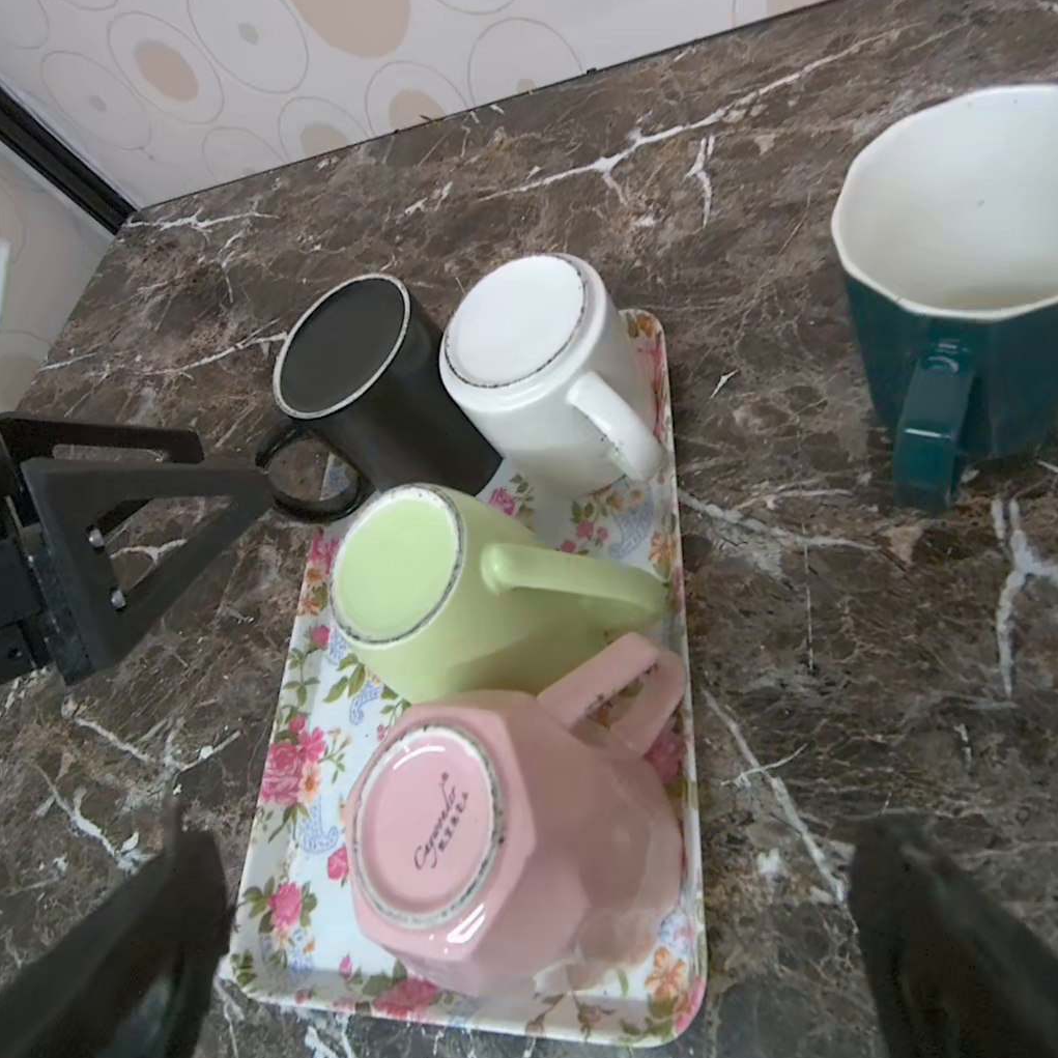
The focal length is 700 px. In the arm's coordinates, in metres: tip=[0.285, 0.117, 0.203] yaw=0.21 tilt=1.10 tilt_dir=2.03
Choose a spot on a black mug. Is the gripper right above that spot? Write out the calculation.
Black mug: at (362, 397)
Going straight down, the gripper lands at: (778, 919)
Offset right in the picture ≈ -0.130 m
Offset up in the picture ≈ 0.179 m
Picture right, in the arm's axes = (cos(yaw), sin(yaw)) = (cos(0.21), sin(0.21)) = (0.978, 0.208)
Picture up, in the arm's axes = (-sin(yaw), cos(yaw)) = (-0.208, 0.978)
Move = offset right * picture right + offset up * picture up = -0.130 * (0.978, 0.208) + 0.179 * (-0.208, 0.978) = (-0.164, 0.148) m
New position = tip + move = (0.285, 0.117) + (-0.164, 0.148) = (0.121, 0.265) m
Length of the move = sqrt((-0.164)^2 + 0.148^2) = 0.221 m
Lined up (within 0.02 m)? 0.221 >= 0.02, so no
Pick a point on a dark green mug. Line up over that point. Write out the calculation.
Dark green mug: at (1004, 198)
Going straight down, the gripper lands at: (778, 919)
Offset right in the picture ≈ 0.123 m
Offset up in the picture ≈ 0.196 m
Picture right, in the arm's axes = (cos(yaw), sin(yaw)) = (cos(0.21), sin(0.21)) = (0.978, 0.208)
Picture up, in the arm's axes = (-sin(yaw), cos(yaw)) = (-0.208, 0.978)
Move = offset right * picture right + offset up * picture up = 0.123 * (0.978, 0.208) + 0.196 * (-0.208, 0.978) = (0.080, 0.217) m
New position = tip + move = (0.285, 0.117) + (0.080, 0.217) = (0.365, 0.334) m
Length of the move = sqrt(0.080^2 + 0.217^2) = 0.231 m
Lined up already (within 0.02 m)? 0.231 >= 0.02, so no
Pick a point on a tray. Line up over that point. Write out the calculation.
Tray: at (299, 953)
Going straight down, the gripper lands at: (778, 919)
Offset right in the picture ≈ -0.205 m
Offset up in the picture ≈ -0.013 m
Picture right, in the arm's axes = (cos(yaw), sin(yaw)) = (cos(0.21), sin(0.21)) = (0.978, 0.208)
Picture up, in the arm's axes = (-sin(yaw), cos(yaw)) = (-0.208, 0.978)
Move = offset right * picture right + offset up * picture up = -0.205 * (0.978, 0.208) + (-0.013) * (-0.208, 0.978) = (-0.198, -0.055) m
New position = tip + move = (0.285, 0.117) + (-0.198, -0.055) = (0.087, 0.062) m
Length of the move = sqrt((-0.198)^2 + (-0.055)^2) = 0.205 m
Lined up already (within 0.02 m)? 0.205 >= 0.02, so no
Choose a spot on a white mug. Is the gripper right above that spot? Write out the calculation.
White mug: at (541, 375)
Going straight down, the gripper lands at: (778, 919)
Offset right in the picture ≈ -0.050 m
Offset up in the picture ≈ 0.174 m
Picture right, in the arm's axes = (cos(yaw), sin(yaw)) = (cos(0.21), sin(0.21)) = (0.978, 0.208)
Picture up, in the arm's axes = (-sin(yaw), cos(yaw)) = (-0.208, 0.978)
Move = offset right * picture right + offset up * picture up = -0.050 * (0.978, 0.208) + 0.174 * (-0.208, 0.978) = (-0.085, 0.160) m
New position = tip + move = (0.285, 0.117) + (-0.085, 0.160) = (0.200, 0.277) m
Length of the move = sqrt((-0.085)^2 + 0.160^2) = 0.181 m
Lined up (within 0.02 m)? 0.181 >= 0.02, so no
